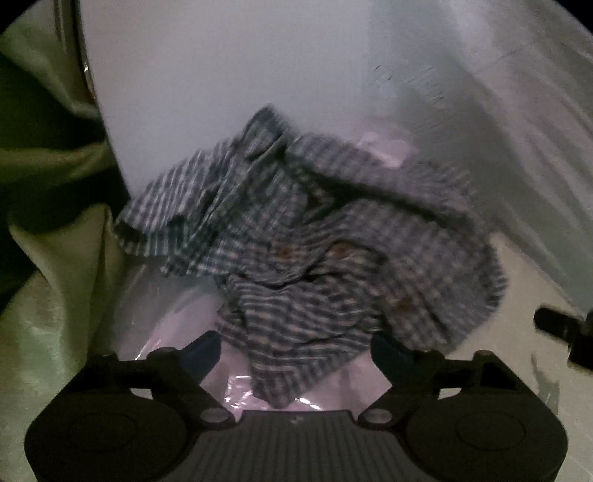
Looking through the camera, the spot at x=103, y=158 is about 18.0cm away.
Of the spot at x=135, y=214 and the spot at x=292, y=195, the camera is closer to the spot at x=135, y=214.
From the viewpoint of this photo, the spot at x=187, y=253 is 20.1cm away.
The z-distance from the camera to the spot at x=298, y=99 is 29.8cm.
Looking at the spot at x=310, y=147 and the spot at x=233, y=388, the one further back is the spot at x=310, y=147.
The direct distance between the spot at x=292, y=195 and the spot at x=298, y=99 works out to 14.2cm.
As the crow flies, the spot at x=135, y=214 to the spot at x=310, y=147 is 17.3cm.
